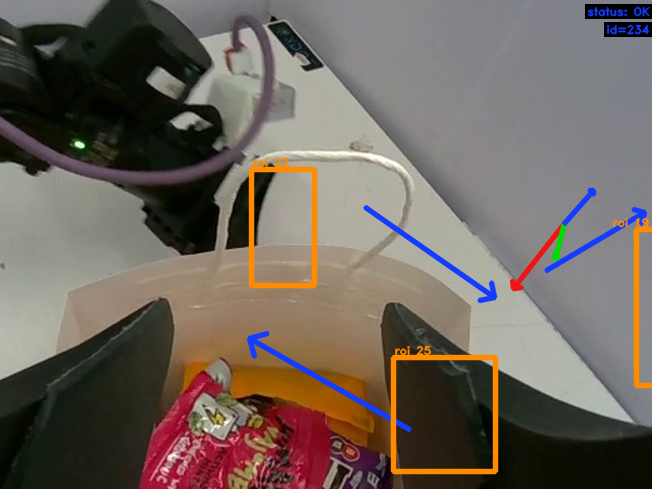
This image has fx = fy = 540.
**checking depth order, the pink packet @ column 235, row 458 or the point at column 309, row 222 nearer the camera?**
The pink packet @ column 235, row 458.

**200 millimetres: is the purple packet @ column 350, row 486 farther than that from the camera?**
Yes.

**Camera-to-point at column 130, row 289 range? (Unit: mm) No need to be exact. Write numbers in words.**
Two hundred forty-six millimetres.

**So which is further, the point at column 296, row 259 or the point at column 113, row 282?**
The point at column 296, row 259.

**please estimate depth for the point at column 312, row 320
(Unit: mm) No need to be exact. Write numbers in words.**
Three hundred sixteen millimetres.

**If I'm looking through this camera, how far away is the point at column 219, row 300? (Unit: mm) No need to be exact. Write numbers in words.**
Two hundred eighty-eight millimetres.

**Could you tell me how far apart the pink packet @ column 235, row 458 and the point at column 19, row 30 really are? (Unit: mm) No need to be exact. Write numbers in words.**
Two hundred eighty-six millimetres.

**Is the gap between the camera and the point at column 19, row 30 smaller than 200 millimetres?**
No.

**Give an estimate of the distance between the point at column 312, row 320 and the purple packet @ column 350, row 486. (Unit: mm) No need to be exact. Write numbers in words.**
Ninety-nine millimetres.

